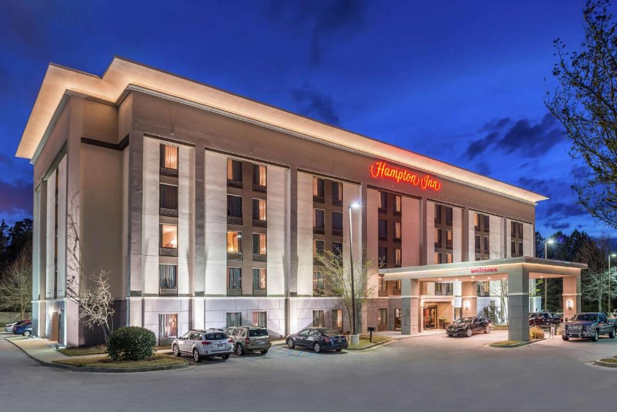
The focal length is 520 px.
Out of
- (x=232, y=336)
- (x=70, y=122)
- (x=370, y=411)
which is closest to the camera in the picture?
(x=370, y=411)

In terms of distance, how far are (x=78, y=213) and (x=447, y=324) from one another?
32.4m

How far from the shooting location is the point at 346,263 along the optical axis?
1820 inches

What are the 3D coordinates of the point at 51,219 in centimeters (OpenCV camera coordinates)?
(-2248, 116, 4544)

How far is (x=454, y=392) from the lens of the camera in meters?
16.7

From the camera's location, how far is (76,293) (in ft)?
113

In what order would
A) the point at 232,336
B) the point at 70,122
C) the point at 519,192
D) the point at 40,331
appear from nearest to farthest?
1. the point at 232,336
2. the point at 70,122
3. the point at 40,331
4. the point at 519,192

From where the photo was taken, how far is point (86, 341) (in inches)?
1334

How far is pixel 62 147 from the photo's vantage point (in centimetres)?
3931

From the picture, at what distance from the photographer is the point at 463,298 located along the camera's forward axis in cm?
5266

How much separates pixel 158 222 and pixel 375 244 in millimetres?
22555

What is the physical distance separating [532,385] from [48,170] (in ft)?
140

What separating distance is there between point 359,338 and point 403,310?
7468 millimetres

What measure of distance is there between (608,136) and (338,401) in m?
16.7

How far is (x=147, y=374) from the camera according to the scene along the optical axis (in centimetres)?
2205

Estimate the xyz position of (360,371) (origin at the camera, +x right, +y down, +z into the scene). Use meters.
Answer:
(2.28, 7.31, 23.00)

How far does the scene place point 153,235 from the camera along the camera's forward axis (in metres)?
36.2

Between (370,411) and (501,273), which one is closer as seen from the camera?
(370,411)

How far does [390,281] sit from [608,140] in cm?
3202

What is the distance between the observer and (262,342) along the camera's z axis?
30.2 meters

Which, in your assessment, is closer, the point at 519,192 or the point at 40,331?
the point at 40,331

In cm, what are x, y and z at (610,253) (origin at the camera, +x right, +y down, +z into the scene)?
(4439, 690, 7631)

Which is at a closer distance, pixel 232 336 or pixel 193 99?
pixel 232 336
